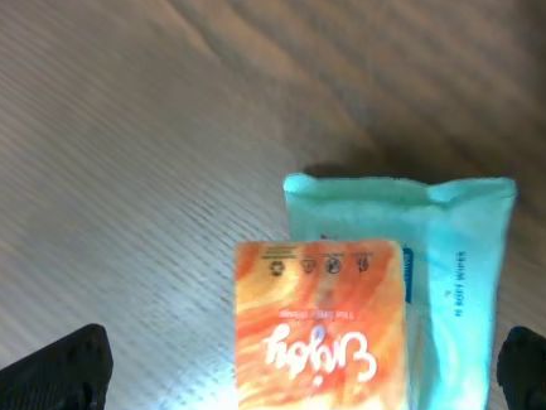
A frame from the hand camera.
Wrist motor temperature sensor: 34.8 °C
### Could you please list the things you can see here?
There is an orange packet, a teal packet of wipes, a brown wood-grain surface and two black gripper fingertips.

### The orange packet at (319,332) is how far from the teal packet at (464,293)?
2.1 inches

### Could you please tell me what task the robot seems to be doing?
Reaching to pick up a packet

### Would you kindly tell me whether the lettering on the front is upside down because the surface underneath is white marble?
The surface isn't white marble; it is brown with a wood-like grain.

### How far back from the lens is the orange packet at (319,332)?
4.5 inches

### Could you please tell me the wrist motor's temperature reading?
34.8 °C

